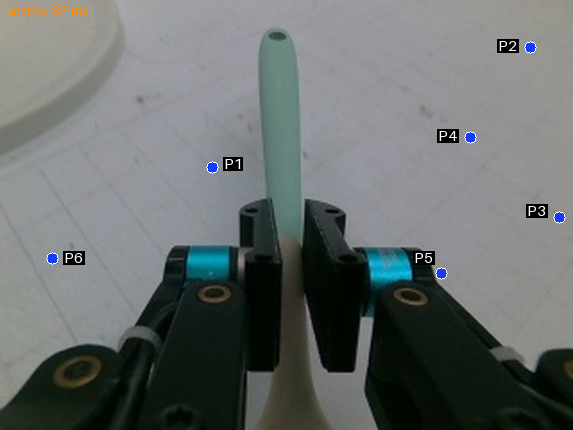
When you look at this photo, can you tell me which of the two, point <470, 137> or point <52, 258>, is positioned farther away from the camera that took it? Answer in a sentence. Of point <470, 137> and point <52, 258>, the one with the larger depth is point <470, 137>.
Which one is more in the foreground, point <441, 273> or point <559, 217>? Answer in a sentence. Between point <559, 217> and point <441, 273>, the nearer to the camera turns out to be point <441, 273>.
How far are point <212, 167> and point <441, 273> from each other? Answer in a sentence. The estimated distance from point <441, 273> to point <212, 167> is 4 inches.
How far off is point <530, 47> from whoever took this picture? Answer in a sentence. The camera's distance to point <530, 47> comes out to 10 inches.
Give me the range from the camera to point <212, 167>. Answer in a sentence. From the lens, point <212, 167> is about 7 inches away.
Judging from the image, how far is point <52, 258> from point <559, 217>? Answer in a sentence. Going straight from point <52, 258> to point <559, 217> covers 8 inches.
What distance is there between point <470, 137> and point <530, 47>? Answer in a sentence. The distance separating point <470, 137> and point <530, 47> is roughly 5 inches.
